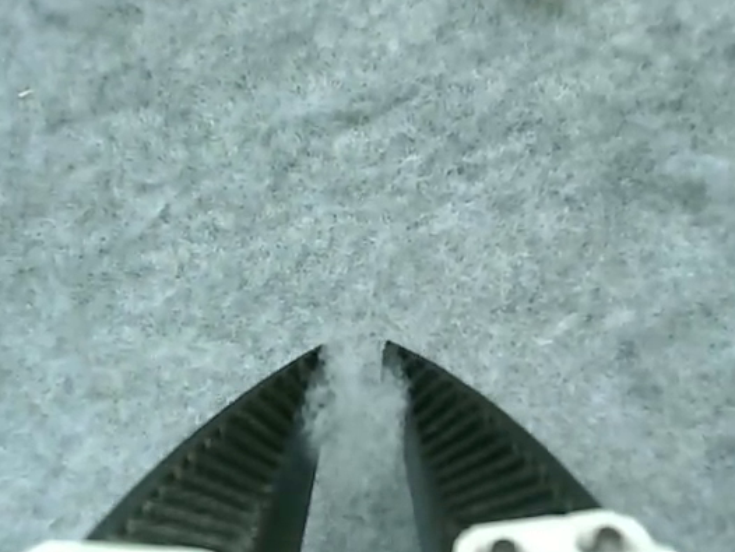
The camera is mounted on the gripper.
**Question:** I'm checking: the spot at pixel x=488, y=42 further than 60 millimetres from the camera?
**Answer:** Yes.

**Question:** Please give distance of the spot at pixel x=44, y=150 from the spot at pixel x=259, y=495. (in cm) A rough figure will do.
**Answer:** 10 centimetres.

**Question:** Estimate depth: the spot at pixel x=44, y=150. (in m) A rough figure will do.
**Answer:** 0.15 metres.

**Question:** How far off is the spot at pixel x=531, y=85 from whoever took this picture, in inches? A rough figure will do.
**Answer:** 5 inches.

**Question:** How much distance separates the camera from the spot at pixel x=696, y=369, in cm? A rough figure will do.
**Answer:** 13 centimetres.

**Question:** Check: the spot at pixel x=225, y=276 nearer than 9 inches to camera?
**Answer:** Yes.

